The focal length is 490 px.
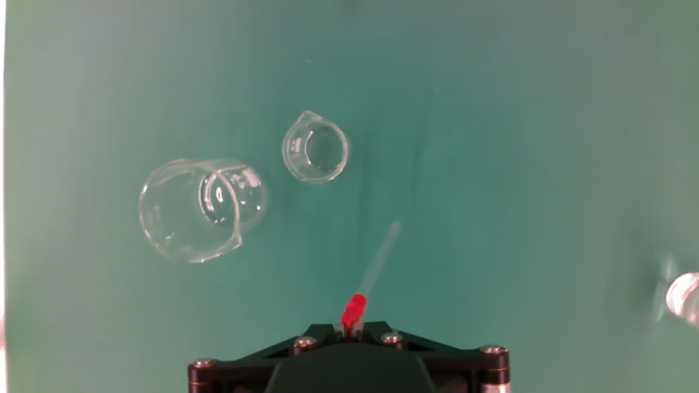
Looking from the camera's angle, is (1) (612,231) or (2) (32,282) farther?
(2) (32,282)

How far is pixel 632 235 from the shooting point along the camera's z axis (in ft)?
1.602

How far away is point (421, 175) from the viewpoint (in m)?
0.501

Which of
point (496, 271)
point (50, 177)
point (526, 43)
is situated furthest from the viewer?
point (50, 177)

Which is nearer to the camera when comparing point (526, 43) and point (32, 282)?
point (526, 43)

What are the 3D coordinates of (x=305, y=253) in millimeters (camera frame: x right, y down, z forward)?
(-52, 54, 524)

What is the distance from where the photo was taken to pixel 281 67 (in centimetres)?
50.0

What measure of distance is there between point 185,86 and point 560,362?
483 mm

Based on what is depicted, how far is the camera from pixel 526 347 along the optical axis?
515mm

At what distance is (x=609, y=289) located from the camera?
19.61 inches

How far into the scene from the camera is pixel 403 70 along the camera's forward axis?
48.9 cm

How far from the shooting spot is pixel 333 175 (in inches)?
19.94

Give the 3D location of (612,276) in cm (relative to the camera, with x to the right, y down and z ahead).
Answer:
(25.9, 7.3, 49.6)

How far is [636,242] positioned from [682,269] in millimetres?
52

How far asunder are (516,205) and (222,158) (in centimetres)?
30.6

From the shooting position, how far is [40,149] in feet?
1.766

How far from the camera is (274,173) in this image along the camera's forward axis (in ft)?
1.692

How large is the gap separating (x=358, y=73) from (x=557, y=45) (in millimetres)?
191

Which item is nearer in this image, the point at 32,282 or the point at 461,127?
the point at 461,127

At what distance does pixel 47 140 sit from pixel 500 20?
48.8 centimetres

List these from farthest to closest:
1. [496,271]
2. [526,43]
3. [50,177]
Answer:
[50,177]
[496,271]
[526,43]

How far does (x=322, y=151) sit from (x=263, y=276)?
0.150 meters

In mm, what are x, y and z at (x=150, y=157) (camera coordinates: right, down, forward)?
(-217, -49, 527)
